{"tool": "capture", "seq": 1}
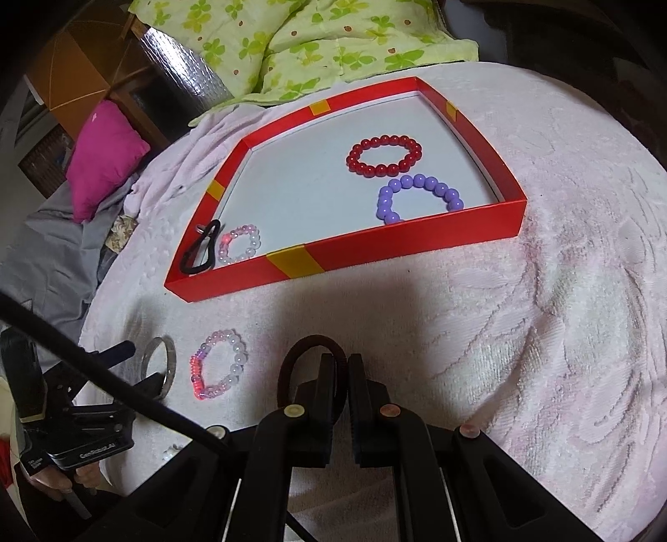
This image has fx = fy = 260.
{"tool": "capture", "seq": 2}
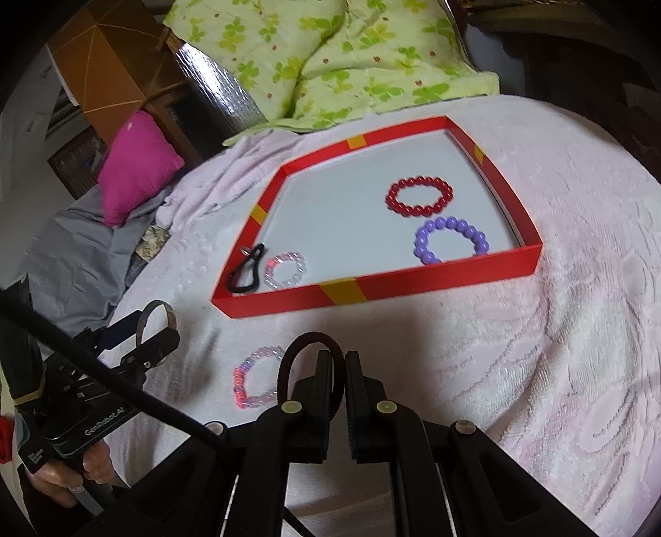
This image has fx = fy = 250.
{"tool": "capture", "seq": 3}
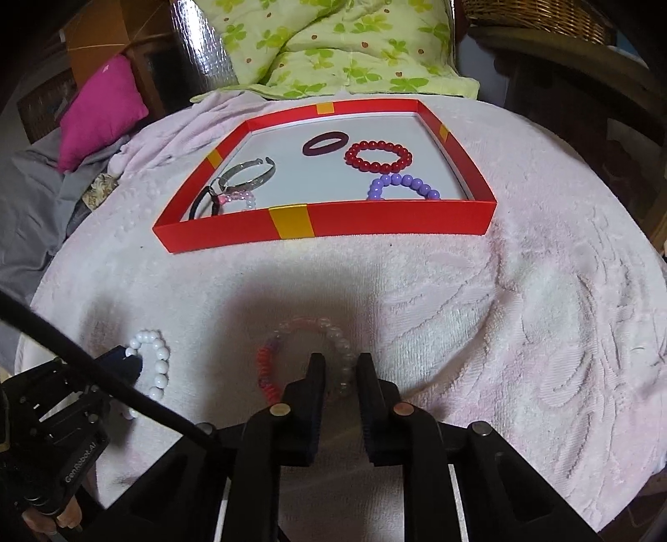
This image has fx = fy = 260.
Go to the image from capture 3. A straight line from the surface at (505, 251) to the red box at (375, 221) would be 0.096m long.
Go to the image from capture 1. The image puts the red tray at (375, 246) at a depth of 0.138m.
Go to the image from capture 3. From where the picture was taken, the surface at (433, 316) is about 0.132m away.
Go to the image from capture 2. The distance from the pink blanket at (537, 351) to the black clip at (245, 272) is 0.265m.
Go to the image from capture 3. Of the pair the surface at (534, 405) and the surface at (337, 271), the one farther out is the surface at (337, 271).
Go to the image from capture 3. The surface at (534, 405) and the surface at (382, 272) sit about 0.118m from each other.
